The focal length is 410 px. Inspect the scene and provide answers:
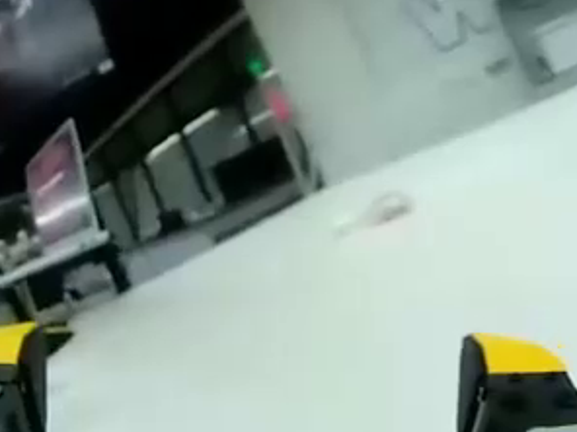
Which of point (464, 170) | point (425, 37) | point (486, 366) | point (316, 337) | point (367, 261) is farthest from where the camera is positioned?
point (425, 37)

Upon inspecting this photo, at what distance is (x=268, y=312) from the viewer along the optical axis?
393 millimetres

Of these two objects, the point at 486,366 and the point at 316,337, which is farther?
the point at 316,337

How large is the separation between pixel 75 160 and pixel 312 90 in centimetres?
231.7

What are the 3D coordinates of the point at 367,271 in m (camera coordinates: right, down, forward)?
(0.076, 0.054, 0.390)

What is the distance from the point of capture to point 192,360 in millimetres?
335

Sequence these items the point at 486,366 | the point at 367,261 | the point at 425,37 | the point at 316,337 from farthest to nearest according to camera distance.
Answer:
the point at 425,37 > the point at 367,261 > the point at 316,337 > the point at 486,366

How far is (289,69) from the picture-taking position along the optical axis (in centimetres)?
286.2

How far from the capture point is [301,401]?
0.216 metres

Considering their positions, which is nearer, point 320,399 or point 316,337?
point 320,399

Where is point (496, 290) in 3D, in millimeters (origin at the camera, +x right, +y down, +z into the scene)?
(130, 51, 234)

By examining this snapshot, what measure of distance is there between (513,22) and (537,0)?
219mm

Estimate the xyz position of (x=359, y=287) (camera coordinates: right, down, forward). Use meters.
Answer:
(0.063, 0.063, 0.357)

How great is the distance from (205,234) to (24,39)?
178.4 centimetres

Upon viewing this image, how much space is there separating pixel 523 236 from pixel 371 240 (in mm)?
228

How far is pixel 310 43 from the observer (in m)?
2.752

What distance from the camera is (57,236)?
854 millimetres

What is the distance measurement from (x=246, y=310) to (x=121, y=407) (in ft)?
0.589

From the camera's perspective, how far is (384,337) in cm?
25.0

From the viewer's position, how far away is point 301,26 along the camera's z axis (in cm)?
273.9

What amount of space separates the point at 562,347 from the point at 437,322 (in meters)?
0.092

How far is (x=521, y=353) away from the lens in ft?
0.303

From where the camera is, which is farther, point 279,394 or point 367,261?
point 367,261
